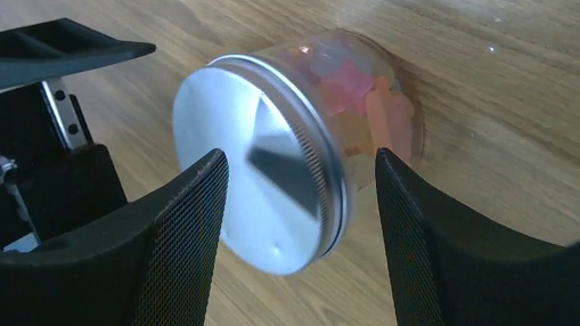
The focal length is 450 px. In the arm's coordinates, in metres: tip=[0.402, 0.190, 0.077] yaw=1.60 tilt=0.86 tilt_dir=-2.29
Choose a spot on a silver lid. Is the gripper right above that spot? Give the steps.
Silver lid: pixel (237, 106)
Where the gripper would land: (299, 157)
Offset right in the image ≈ -0.020 m
Offset up in the image ≈ 0.016 m
Image right, in the arm's axes = (cos(yaw), sin(yaw)) = (cos(1.60), sin(1.60)) = (-0.029, 1.000)
Image up, in the arm's axes = (-sin(yaw), cos(yaw)) = (-1.000, -0.029)
Move = offset right · image right + offset up · image up = -0.020 · (-0.029, 1.000) + 0.016 · (-1.000, -0.029) = (-0.015, -0.020) m
Target = tip + move = (0.402, 0.190) + (-0.015, -0.020) = (0.387, 0.170) m
Length of the move = √((-0.015)² + (-0.020)²) = 0.025 m
Lined up (within 0.02 m)? 0.025 ≥ 0.02, so no
